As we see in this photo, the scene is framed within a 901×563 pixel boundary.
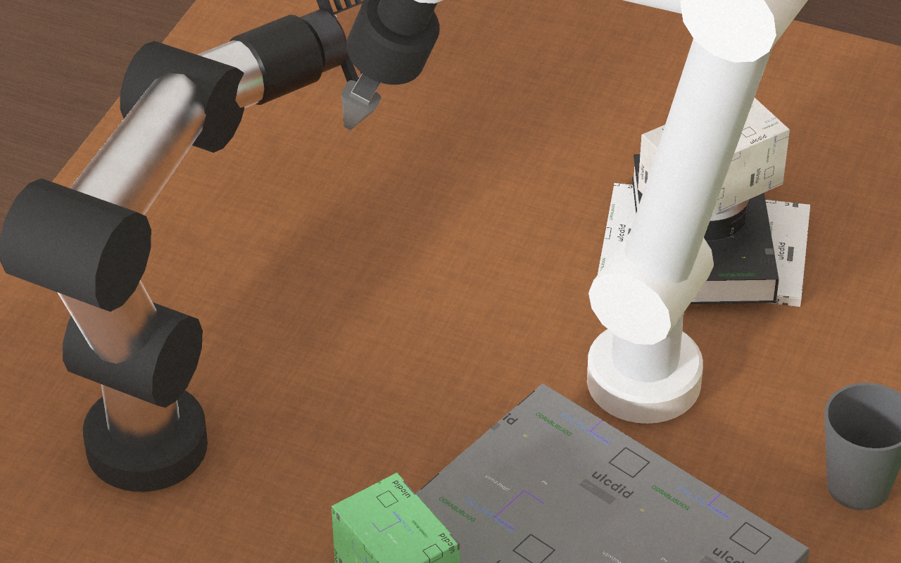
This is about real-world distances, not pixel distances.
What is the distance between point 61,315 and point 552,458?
51.9 centimetres

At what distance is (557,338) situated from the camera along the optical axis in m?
2.29

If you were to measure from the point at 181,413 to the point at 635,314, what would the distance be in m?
0.42

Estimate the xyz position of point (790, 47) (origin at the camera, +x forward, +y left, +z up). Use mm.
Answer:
(2595, -364, 251)

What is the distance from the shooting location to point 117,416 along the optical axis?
211.9cm

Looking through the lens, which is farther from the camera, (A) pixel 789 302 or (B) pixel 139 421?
(A) pixel 789 302

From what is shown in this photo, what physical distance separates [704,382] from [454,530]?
1.074 ft

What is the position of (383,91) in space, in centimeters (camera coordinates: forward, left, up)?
(254.5, 7.1, 20.0)

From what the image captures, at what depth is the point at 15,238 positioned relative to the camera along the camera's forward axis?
1.91m

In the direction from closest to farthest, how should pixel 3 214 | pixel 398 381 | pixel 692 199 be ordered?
pixel 692 199, pixel 398 381, pixel 3 214

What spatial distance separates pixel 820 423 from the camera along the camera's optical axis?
86.89 inches

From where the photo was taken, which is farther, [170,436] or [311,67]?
[311,67]

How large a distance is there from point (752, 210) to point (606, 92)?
267 mm

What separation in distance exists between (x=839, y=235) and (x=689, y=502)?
0.43 meters

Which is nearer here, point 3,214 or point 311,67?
point 311,67

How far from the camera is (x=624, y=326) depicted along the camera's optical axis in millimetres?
2138

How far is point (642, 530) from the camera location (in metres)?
2.04

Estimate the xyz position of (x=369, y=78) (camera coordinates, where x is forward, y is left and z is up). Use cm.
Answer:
(212.3, 7.1, 17.8)

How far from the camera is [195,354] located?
2.11 metres

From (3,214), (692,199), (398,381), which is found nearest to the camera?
(692,199)

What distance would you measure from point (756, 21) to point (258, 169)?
755 mm

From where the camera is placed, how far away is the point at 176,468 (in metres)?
2.14

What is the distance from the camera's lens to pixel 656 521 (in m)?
2.05
